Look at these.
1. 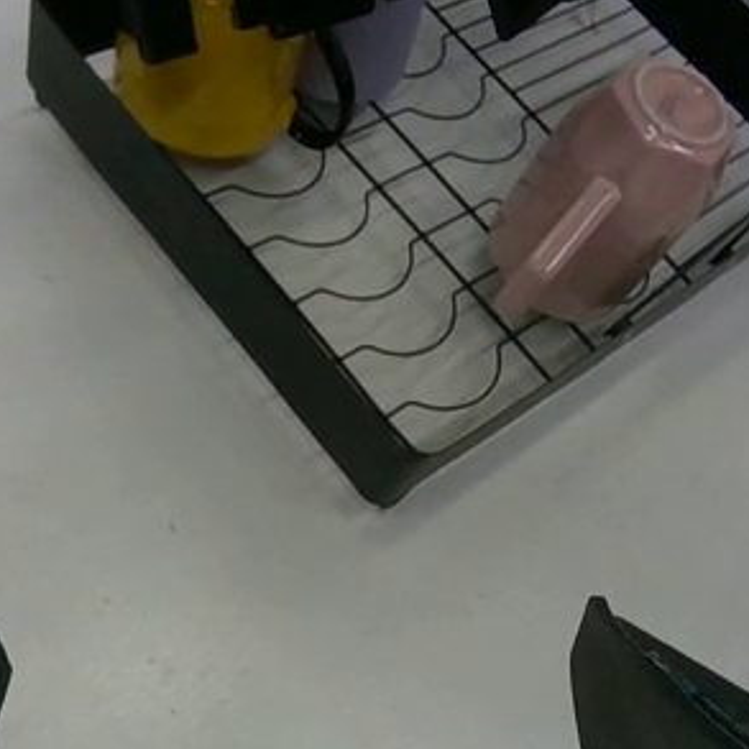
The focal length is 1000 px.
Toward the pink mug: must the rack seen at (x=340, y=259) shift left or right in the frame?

right

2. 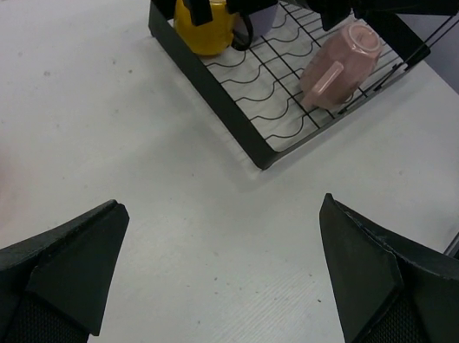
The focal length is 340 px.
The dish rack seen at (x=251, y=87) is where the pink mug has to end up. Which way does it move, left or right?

left

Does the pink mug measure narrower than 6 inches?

yes

